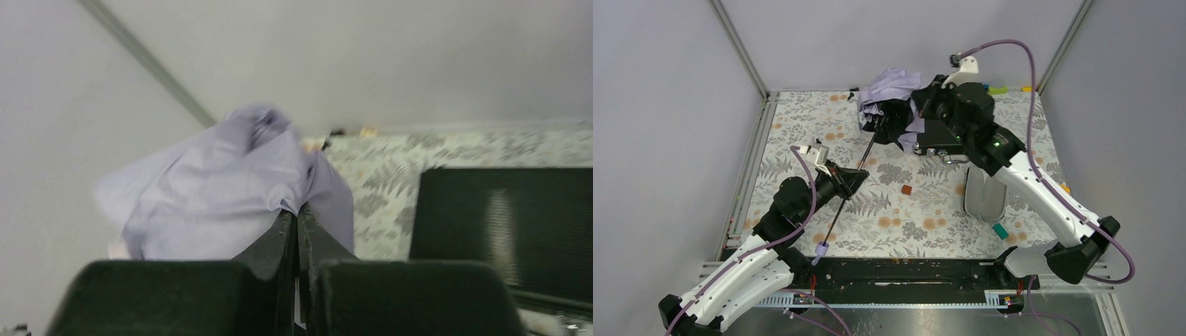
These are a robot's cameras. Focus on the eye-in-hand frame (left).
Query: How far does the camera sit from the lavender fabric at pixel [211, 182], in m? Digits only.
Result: 0.169
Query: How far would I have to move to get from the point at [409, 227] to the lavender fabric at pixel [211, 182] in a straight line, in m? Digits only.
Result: 0.478
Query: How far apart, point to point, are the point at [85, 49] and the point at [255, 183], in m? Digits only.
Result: 0.732
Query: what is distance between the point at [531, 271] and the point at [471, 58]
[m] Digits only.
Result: 0.342
